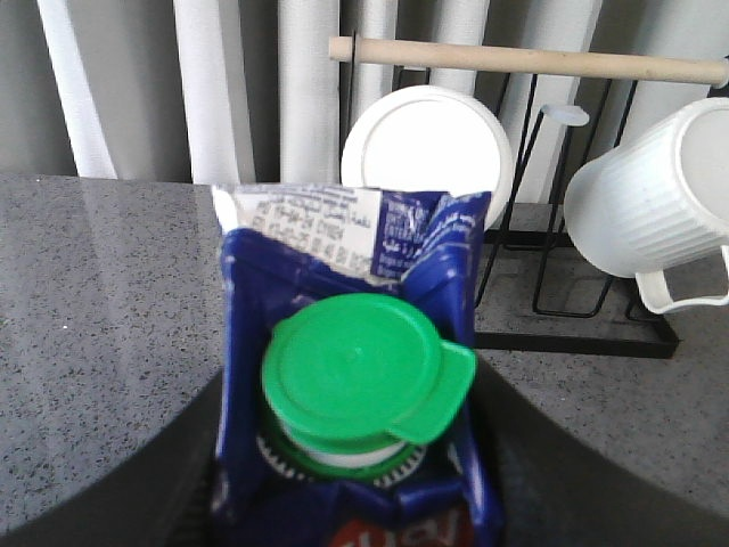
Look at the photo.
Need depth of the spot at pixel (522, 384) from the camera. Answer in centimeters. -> Approximately 34.5 cm.
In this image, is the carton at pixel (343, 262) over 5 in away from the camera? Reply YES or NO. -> NO
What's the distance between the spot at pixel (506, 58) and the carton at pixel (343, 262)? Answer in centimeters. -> Around 26.0 cm.
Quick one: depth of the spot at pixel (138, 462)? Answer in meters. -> About 0.076 m.
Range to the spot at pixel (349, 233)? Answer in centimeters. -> Around 10.1 cm.
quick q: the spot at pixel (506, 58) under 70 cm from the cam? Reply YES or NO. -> YES
